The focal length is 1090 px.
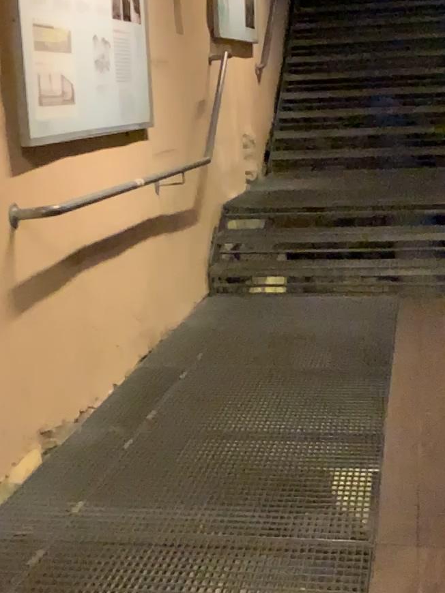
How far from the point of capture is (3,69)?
12.8 ft

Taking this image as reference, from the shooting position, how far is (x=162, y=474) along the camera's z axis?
371 cm

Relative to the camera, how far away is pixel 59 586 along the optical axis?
9.53ft

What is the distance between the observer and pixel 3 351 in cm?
386

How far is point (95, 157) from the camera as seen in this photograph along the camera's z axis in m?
4.80

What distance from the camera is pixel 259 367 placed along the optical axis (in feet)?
16.4

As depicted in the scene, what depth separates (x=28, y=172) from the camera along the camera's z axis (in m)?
4.11

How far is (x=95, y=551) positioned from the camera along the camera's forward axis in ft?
10.3

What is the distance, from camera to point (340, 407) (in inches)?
171
